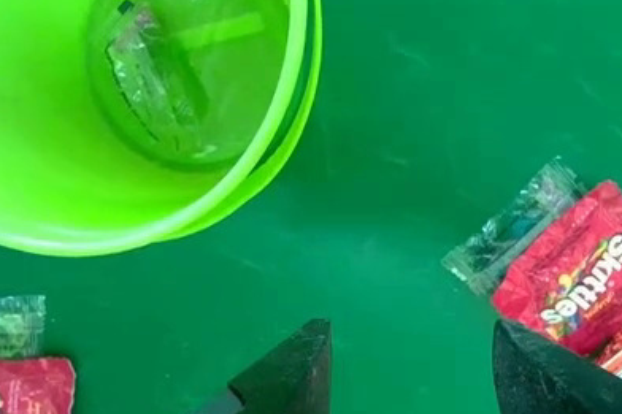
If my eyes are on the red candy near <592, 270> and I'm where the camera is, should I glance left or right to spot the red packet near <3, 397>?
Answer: left
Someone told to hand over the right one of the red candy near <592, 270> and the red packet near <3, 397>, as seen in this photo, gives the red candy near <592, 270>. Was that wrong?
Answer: no
